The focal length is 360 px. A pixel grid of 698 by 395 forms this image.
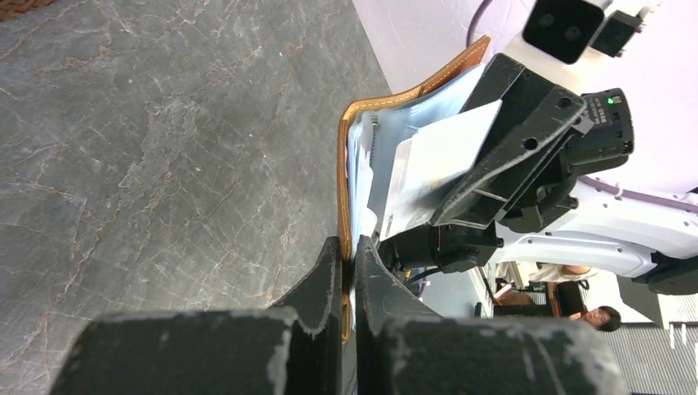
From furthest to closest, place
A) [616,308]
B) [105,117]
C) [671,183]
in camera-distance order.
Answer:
1. [616,308]
2. [671,183]
3. [105,117]

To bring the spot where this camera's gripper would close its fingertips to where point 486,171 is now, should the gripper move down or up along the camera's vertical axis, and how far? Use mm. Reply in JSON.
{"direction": "up", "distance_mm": 34}

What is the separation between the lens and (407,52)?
663 mm

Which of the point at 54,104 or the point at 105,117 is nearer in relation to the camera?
the point at 54,104

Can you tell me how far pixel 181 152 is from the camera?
0.884 feet

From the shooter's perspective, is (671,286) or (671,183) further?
(671,183)

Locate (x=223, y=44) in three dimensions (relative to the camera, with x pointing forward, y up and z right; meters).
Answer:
(0.328, 0.143, -0.122)

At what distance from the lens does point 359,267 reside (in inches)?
4.10

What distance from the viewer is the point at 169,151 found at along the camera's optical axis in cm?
26.1

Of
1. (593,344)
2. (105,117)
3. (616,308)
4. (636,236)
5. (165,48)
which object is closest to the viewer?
(593,344)

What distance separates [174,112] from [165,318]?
0.277 metres

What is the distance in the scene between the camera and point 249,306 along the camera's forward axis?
296mm

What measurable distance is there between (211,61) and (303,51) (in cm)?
15.6

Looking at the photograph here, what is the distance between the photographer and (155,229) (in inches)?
9.47

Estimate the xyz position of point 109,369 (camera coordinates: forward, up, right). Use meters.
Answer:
(0.030, -0.015, -0.021)

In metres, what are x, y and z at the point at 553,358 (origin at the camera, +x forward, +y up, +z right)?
(0.031, -0.014, 0.017)

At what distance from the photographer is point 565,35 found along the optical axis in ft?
0.735

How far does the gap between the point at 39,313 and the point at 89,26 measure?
0.178 metres

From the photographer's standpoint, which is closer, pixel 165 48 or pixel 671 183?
pixel 165 48

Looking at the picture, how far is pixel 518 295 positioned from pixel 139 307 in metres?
3.674

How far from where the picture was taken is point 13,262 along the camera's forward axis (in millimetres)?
177

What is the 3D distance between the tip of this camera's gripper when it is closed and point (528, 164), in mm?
140

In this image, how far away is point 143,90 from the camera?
253 mm

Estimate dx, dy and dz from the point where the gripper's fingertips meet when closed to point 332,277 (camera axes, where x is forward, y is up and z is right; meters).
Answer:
(-0.053, -0.003, -0.004)

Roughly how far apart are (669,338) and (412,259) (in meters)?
4.569

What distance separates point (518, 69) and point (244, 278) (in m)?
0.256

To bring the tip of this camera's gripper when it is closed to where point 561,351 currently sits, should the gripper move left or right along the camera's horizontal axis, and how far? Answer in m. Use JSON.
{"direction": "right", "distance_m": 0.020}
